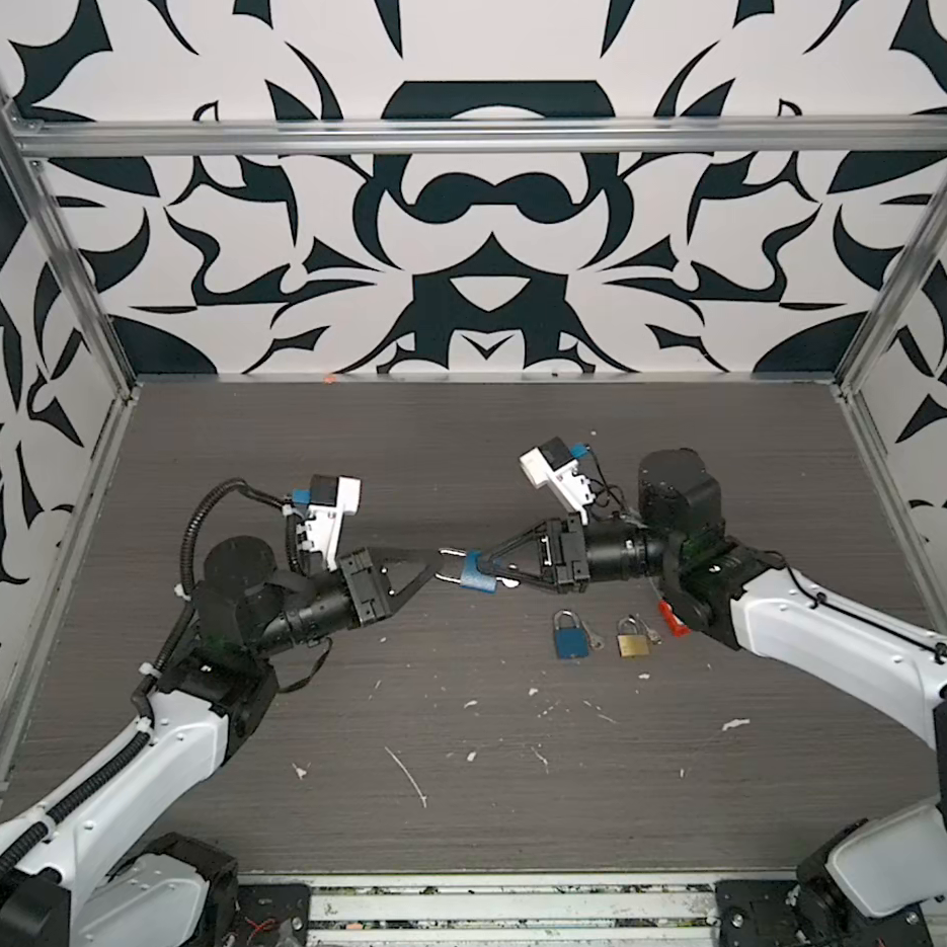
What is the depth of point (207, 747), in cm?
57.5
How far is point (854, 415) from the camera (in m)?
1.27
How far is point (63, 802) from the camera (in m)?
0.47
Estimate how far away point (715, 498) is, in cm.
65.2
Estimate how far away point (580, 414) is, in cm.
126.2
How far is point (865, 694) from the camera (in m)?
0.54
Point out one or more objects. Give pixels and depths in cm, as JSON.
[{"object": "right blue padlock", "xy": [570, 644], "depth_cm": 95.7}]
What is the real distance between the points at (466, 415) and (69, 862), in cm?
88.5
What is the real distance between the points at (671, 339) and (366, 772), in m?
0.81
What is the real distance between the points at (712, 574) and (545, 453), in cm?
19.3
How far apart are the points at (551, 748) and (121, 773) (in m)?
0.50
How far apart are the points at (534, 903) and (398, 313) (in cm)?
81.5
